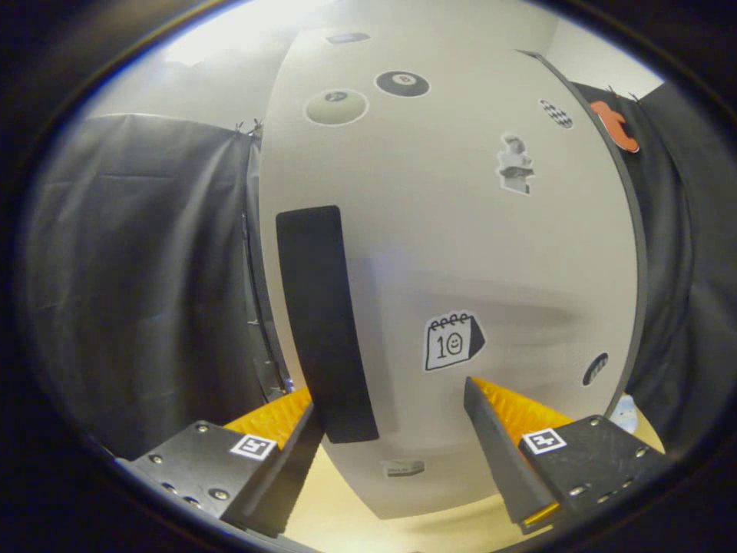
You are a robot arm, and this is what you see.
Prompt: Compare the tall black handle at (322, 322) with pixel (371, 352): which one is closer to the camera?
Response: tall black handle at (322, 322)

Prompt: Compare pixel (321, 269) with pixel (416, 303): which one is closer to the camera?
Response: pixel (321, 269)

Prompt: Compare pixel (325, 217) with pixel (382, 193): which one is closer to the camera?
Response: pixel (325, 217)

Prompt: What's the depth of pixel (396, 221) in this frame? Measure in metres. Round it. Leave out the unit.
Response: 0.13

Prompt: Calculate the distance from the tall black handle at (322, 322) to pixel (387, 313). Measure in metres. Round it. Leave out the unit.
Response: 0.04

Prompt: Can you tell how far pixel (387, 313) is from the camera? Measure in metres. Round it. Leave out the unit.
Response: 0.13

